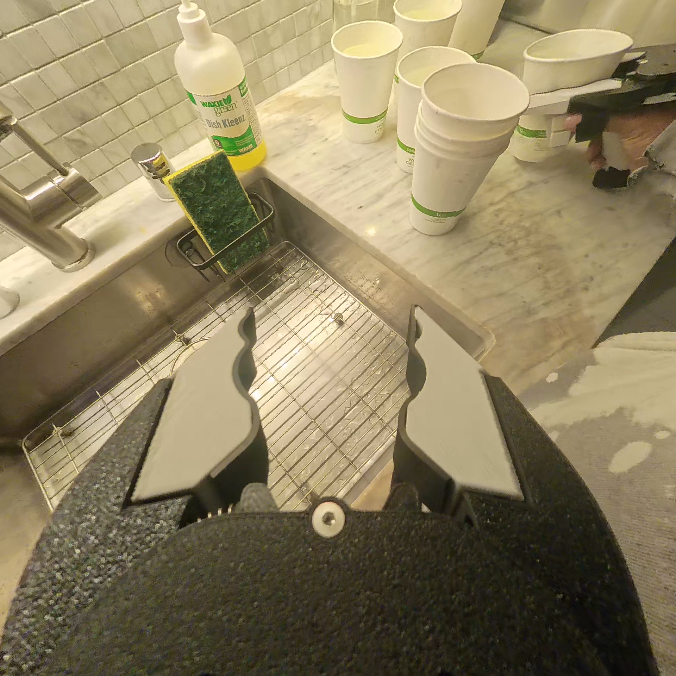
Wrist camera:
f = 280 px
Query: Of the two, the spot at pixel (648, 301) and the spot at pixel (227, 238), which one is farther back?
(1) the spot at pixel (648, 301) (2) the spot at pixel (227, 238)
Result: 1
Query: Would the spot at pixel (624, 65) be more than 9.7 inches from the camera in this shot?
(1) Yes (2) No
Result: 1
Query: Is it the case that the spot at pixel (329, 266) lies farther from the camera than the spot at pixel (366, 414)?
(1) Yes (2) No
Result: 1
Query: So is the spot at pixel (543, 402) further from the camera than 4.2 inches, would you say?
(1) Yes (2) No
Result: 1
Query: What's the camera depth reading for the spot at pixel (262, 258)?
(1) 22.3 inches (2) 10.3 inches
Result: 1
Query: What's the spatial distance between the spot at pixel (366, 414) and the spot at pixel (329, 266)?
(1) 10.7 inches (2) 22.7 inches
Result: 1
